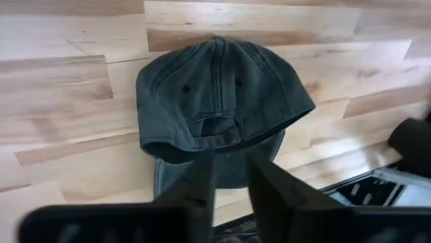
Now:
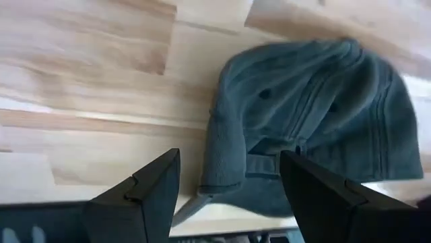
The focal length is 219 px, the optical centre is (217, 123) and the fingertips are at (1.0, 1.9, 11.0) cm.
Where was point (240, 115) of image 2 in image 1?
[177, 110]
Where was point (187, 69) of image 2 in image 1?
[128, 89]
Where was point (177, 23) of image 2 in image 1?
[108, 64]
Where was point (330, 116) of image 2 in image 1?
[241, 89]
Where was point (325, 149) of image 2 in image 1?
[252, 114]
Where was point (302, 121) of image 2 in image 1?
[220, 98]
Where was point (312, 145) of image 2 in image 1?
[244, 115]
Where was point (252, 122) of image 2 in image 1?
[189, 112]
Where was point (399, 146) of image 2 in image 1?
[291, 92]
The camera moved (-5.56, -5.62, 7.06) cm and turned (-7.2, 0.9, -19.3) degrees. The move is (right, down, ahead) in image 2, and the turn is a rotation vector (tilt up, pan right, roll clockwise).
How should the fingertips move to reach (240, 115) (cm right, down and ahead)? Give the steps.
Same point in image 1: (177, 110)
Lens distortion: small
Without the rotation = (177, 110) rotated by (7.2, -0.9, 19.3) degrees = (184, 69)
Parallax in x = 184 - 240 = -56 px
Pixels from centre = 184 - 217 = -33 px
Depth = (focal length * move right - pixels from centre * move ahead) / parallax = (219 * (-5.56) - (-33) * 7.06) / (-56) = (-1217.64 - (-232.98)) / (-56) = -984.66 / (-56) = 17.6 cm
Right of the camera = (x - centre x) * depth / focal length = (240 - 217) * 17.6 / 219 = 1.8 cm
Down from the camera = (y - centre y) * depth / focal length = (115 - 123) * 17.6 / 219 = -0.6 cm
Offset = (right, down, depth) - fingertips = (1.8, -0.6, 17.6) - (1.0, 1.9, 11.0) = (0.8, -2.5, 6.6) cm
Between the fingers? no
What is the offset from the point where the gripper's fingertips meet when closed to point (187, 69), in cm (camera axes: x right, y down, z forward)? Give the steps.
Same point in image 1: (128, 89)
Lens distortion: small
Without the rotation = (128, 89) rotated by (7.2, -0.9, 19.3) degrees = (142, 31)
Parallax in x = 142 - 187 = -45 px
Pixels from centre = 142 - 217 = -75 px
Depth = (focal length * move right - pixels from centre * move ahead) / parallax = (219 * (-5.56) - (-75) * 7.06) / (-45) = (-1217.64 - (-529.5)) / (-45) = -688.14 / (-45) = 15.3 cm
Right of the camera = (x - centre x) * depth / focal length = (187 - 217) * 15.3 / 219 = -2.1 cm
Down from the camera = (y - centre y) * depth / focal length = (69 - 123) * 15.3 / 219 = -3.8 cm
Offset = (right, down, depth) - fingertips = (-2.1, -3.8, 15.3) - (1.0, 1.9, 11.0) = (-3.1, -5.7, 4.3) cm
Between the fingers? no
